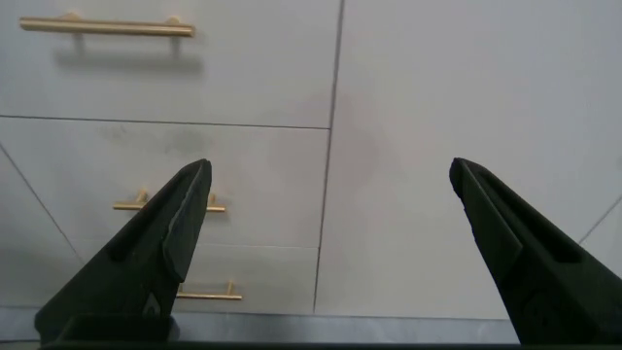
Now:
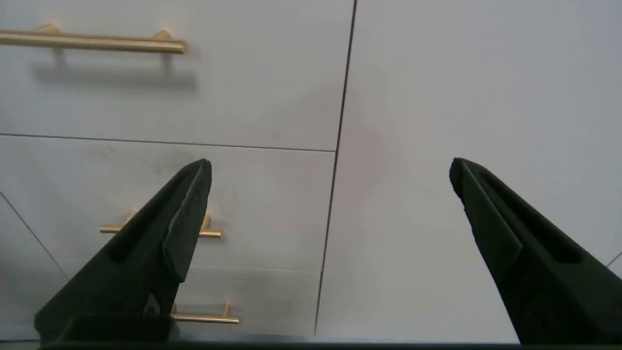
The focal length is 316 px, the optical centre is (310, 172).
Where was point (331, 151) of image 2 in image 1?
[325, 128]
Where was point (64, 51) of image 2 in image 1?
[84, 36]
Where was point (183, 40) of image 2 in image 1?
[191, 25]
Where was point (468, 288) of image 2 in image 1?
[459, 266]
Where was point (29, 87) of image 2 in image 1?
[51, 71]
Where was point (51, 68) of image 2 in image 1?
[72, 53]
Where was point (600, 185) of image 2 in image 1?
[575, 161]
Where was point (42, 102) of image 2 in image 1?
[62, 85]
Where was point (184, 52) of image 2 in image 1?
[191, 35]
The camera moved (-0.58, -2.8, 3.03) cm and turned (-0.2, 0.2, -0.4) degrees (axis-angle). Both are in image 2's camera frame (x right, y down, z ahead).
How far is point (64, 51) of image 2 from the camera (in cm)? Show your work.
Same point in image 1: (84, 36)
Lens distortion: small
Corrected for the turn = (84, 36) rotated by (0.2, -0.2, 0.4) degrees = (83, 33)
Parallax in x = 83 - 64 = 19 px
Pixels from centre = 83 - 310 = -227 px
Depth = (focal length × move right - pixels from centre × move ahead) / parallax = (316 × (-0.58) - (-227) × 3.03) / 19 = (-183.28 - (-687.81)) / 19 = 504.53 / 19 = 26.6 cm
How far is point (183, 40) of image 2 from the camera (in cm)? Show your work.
Same point in image 1: (191, 25)
Lens distortion: small
Corrected for the turn = (191, 25) rotated by (0.2, -0.2, 0.4) degrees = (191, 23)
Parallax in y = 23 - 40 = -17 px
Pixels from centre = 23 - 172 = -149 px
Depth = (focal length × move down - pixels from centre × move ahead) / parallax = (316 × (-2.8) - (-149) × 3.03) / (-17) = (-884.8 - (-451.47)) / (-17) = -433.33 / (-17) = 25.5 cm
